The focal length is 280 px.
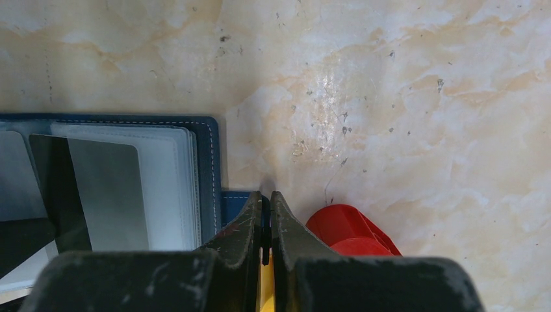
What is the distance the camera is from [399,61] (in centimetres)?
13.4

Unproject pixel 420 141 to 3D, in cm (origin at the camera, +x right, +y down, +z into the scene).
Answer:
(7.8, -0.9, 15.0)

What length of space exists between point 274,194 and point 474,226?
131 mm

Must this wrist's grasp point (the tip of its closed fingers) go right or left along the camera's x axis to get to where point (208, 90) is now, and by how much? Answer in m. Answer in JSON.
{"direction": "left", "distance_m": 0.028}

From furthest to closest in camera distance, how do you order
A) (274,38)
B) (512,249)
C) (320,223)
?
(512,249)
(320,223)
(274,38)

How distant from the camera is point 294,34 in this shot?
0.127m

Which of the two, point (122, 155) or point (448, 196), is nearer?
point (122, 155)

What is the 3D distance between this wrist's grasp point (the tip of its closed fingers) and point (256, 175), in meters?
0.013

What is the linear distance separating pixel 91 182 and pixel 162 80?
0.061 m

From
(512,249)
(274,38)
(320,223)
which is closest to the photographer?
(274,38)

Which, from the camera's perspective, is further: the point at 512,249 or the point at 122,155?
the point at 512,249

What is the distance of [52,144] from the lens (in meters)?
0.130

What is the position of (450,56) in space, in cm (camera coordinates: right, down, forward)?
(8.5, -4.9, 13.5)

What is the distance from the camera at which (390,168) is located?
0.154 metres

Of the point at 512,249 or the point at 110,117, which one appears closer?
the point at 110,117

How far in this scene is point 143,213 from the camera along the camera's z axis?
0.144 m

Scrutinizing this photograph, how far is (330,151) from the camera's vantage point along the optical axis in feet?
0.487

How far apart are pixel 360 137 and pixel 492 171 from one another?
0.084 meters

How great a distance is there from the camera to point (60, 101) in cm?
13.0

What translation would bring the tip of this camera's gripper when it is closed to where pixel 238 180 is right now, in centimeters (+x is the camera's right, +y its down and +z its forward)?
(-1.6, -0.8, 0.2)

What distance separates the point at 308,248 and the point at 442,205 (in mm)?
126

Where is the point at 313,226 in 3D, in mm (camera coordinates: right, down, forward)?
(21, 38, 154)

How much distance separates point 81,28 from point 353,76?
0.406ft

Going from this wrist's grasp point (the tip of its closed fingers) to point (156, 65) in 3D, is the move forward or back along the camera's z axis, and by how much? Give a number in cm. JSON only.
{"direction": "back", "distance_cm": 2.1}

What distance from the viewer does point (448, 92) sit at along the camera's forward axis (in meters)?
0.141

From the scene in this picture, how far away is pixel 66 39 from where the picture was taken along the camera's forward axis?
4.78 inches

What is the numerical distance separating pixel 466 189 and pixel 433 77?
0.234 ft
